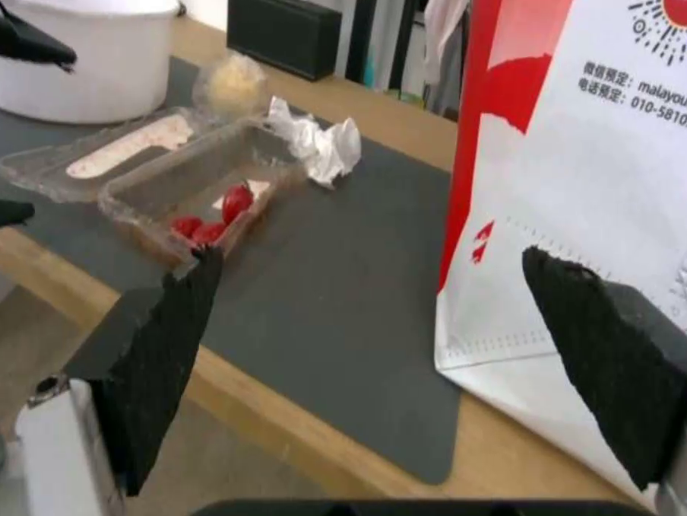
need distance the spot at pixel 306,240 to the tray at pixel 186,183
Approximately 119 mm.
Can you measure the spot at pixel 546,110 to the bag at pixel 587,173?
About 34 mm apart.
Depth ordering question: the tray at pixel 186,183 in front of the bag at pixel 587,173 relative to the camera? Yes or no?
no
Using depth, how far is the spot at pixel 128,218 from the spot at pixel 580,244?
About 294 mm apart.
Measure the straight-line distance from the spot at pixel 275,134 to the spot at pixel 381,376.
Close to 265 mm.
